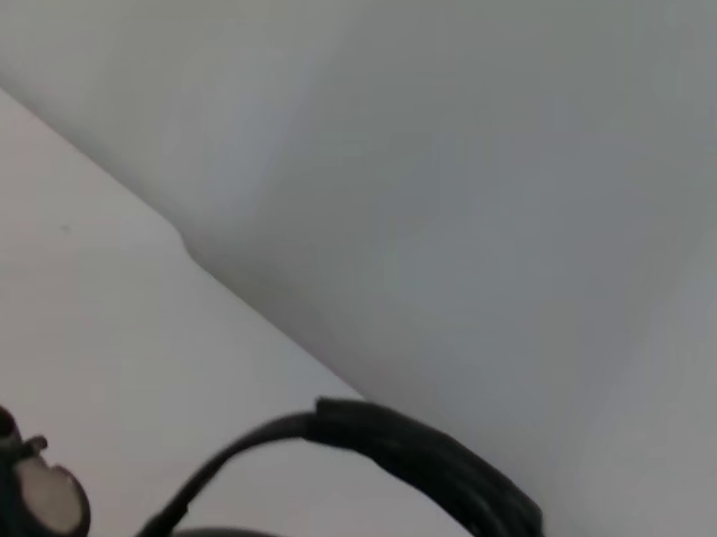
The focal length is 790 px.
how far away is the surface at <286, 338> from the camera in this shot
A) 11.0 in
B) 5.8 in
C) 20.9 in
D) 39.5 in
C
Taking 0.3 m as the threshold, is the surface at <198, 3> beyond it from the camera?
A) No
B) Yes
B
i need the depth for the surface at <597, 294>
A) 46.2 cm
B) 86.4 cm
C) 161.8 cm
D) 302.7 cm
A
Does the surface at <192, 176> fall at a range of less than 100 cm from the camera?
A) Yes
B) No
A
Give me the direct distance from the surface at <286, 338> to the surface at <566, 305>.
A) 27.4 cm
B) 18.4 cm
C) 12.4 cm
B
